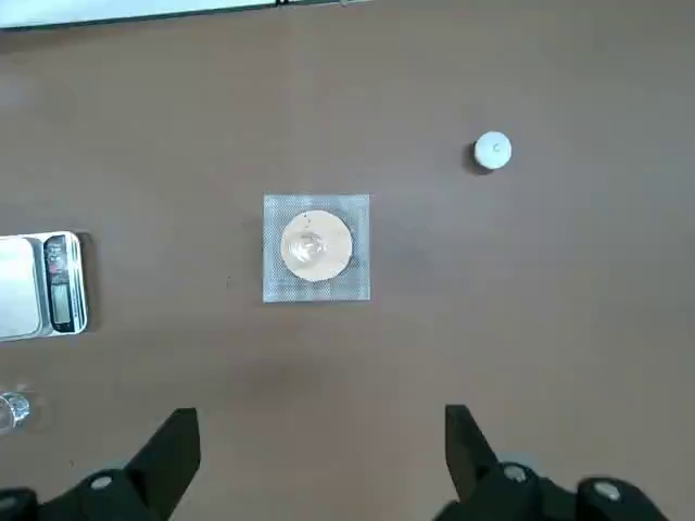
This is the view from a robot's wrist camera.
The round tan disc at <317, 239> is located 346 mm from the end effector's fingertips.
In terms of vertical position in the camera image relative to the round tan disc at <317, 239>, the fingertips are further down.
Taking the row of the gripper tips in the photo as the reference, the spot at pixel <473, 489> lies below it.
